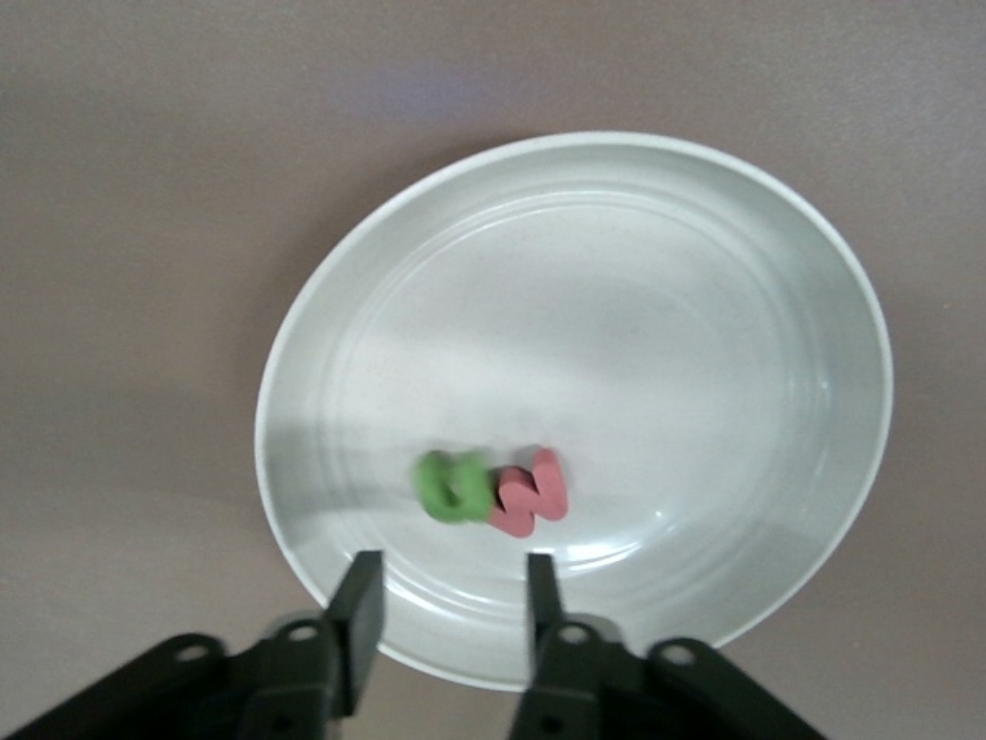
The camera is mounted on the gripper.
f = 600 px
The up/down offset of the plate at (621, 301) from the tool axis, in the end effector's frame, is 7.9 cm up.
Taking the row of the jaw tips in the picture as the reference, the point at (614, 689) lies below it.
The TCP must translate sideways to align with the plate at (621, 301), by 5.0 cm right.
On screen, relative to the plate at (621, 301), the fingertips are lower.
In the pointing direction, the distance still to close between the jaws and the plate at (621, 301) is 3.0 cm.
